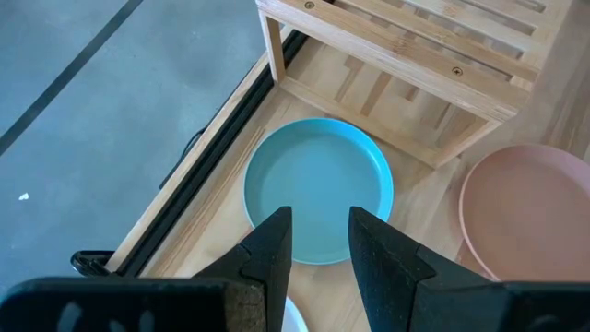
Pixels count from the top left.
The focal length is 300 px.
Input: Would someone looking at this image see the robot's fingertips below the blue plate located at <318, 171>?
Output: Yes.
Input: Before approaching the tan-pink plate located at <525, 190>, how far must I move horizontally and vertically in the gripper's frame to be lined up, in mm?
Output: The sideways and vertical offset from the gripper's axis to the tan-pink plate located at <525, 190> is 280 mm right and 99 mm down.
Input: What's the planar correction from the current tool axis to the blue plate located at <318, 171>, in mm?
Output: The sideways and vertical offset from the gripper's axis to the blue plate located at <318, 171> is 17 mm right and 84 mm down.
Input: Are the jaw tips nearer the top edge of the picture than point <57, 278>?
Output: Yes.
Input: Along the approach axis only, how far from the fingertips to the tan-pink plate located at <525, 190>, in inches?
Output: The axial distance from the jaws to the tan-pink plate located at <525, 190> is 9.8 in.
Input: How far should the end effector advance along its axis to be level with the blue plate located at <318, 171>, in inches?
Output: The along-axis distance from the fingertips to the blue plate located at <318, 171> works out to 10.9 in.
